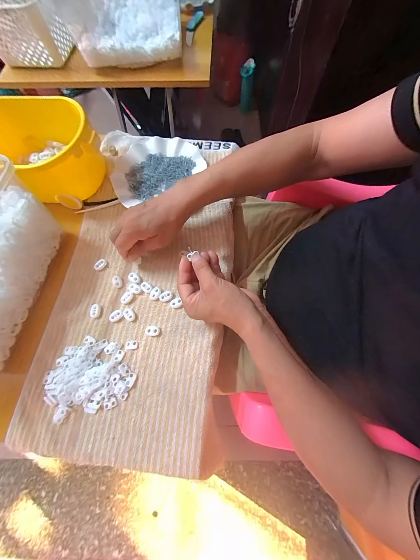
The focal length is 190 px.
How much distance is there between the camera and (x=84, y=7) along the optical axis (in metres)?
0.550

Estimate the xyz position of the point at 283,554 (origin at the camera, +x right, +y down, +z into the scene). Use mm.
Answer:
(219, 821, 579)

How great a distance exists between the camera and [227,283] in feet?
0.809

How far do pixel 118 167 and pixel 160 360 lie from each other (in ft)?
1.235

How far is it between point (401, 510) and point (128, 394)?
12.51 inches

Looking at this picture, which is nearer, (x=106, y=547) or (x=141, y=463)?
(x=141, y=463)

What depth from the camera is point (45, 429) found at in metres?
0.273

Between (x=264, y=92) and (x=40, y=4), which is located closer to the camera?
(x=40, y=4)

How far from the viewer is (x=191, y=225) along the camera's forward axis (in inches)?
14.35

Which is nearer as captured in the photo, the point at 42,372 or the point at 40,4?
the point at 42,372

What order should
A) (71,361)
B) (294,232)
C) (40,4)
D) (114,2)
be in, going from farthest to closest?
(114,2)
(40,4)
(294,232)
(71,361)

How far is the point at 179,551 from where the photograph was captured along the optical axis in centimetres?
63.2

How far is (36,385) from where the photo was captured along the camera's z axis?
29.1 cm

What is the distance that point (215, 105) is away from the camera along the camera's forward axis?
114.6 centimetres

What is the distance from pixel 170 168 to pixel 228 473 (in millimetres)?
910

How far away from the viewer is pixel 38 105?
35.8 cm

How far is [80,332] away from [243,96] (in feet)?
4.851

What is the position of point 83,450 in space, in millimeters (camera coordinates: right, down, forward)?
(-173, 232, 265)

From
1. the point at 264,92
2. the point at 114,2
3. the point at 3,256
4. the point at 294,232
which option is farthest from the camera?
the point at 264,92

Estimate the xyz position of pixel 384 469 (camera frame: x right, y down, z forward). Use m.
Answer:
(0.177, 0.192, 0.196)

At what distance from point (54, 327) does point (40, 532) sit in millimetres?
856

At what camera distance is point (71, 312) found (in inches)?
12.78

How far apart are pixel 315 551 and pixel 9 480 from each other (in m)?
1.014
